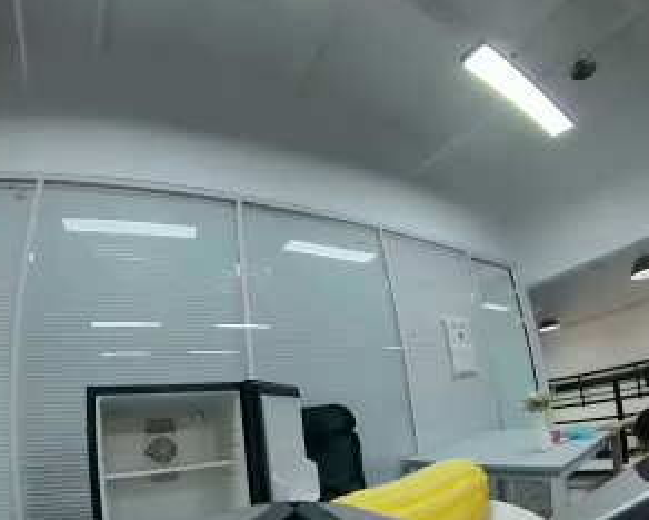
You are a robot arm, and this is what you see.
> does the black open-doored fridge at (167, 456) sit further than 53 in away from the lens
no
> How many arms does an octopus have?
An octopus has eight arms.
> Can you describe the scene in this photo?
This is an indoor room with a long glass partition covered by blinds and a bright light on the ceiling. A small fridge stands open near a black chair, and a table with a vase of flowers is to the right. Something yellow and ridged is at the bottom of the view.
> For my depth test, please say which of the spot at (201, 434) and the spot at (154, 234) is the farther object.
Looks like the spot at (154, 234).
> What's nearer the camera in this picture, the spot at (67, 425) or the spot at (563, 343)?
the spot at (67, 425)
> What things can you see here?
I can see an open mini fridge, a black chair, a table, a vase of flowers, a yellow ridged object, glass panels with blinds and a ceiling light.
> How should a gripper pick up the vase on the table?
Grip the vase gently around its body and keep it upright so the flowers don't fall out.
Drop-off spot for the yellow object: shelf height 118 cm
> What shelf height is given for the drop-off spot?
118 cm
